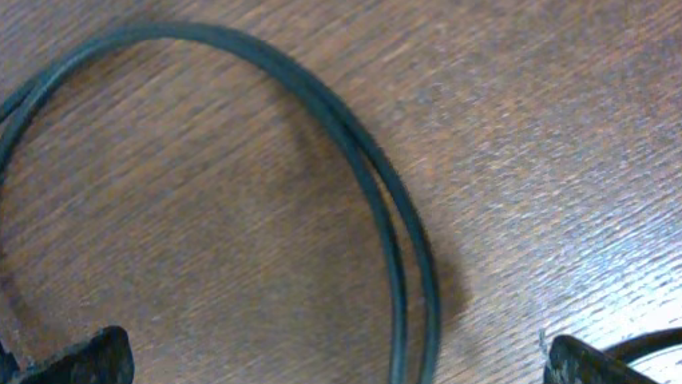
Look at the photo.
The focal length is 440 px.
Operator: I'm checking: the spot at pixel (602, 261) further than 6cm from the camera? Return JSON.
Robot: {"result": true}
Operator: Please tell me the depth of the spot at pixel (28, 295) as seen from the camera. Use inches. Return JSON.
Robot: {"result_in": 5.5}
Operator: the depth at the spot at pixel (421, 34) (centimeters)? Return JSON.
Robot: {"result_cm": 12.2}
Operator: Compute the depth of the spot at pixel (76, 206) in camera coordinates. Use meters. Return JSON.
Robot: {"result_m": 0.137}
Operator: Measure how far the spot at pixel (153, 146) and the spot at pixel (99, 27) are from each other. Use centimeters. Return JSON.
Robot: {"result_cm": 4.2}
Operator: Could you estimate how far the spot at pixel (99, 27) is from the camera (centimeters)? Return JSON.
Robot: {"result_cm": 13.5}
